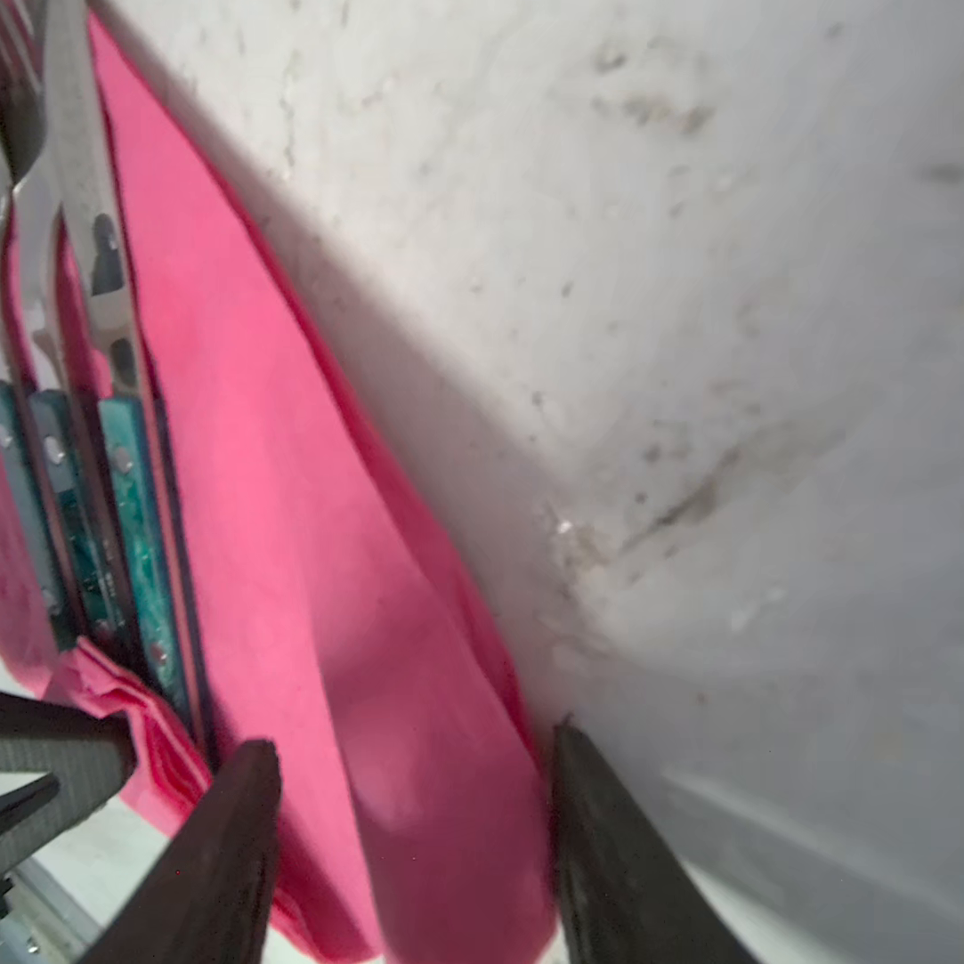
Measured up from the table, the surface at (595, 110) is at 0 millimeters.
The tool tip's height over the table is 16 millimeters.
